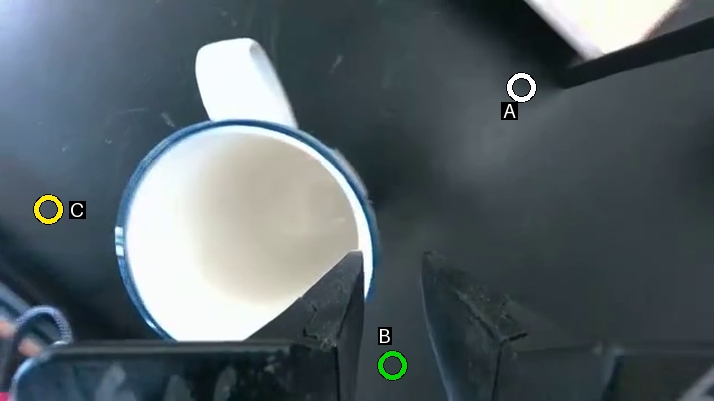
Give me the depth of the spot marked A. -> 205 mm
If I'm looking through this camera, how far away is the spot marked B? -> 236 mm
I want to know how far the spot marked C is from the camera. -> 233 mm
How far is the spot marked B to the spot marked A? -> 189 mm
